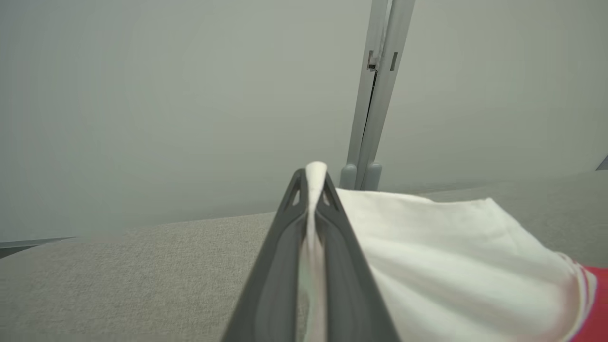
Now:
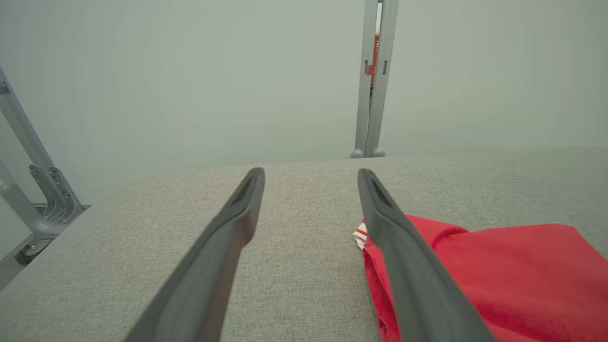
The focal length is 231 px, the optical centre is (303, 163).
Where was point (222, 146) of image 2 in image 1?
[170, 161]
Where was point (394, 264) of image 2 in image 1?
on the gripper
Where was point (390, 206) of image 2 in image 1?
on the gripper
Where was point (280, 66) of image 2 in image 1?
[253, 52]
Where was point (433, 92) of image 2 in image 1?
[444, 96]
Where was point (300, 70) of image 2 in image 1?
[282, 59]
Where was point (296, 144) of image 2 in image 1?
[273, 157]
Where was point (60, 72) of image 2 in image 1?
out of view
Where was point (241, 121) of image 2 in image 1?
[196, 128]
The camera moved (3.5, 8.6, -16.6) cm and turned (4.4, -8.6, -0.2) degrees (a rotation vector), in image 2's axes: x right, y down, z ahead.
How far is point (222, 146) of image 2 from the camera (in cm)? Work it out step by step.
In image 1: (170, 161)
Lens distortion: small
With the camera's turn undone = (170, 161) rotated by (-4.4, 8.6, 0.2) degrees = (213, 178)
Shift in y = 178 - 146 = 32 px
Pixels from centre = 178 - 163 = 15 px
Depth = (focal length * move down - pixels from centre * move ahead) / shift = (231 * 8.6 - 15 * (-16.6)) / 32 = (1986.6 - (-249)) / 32 = 2235.6 / 32 = 69.9 cm
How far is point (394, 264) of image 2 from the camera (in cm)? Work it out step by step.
In image 1: it moves with the camera, so can't triangulate
Depth by eye: about 7.5 cm
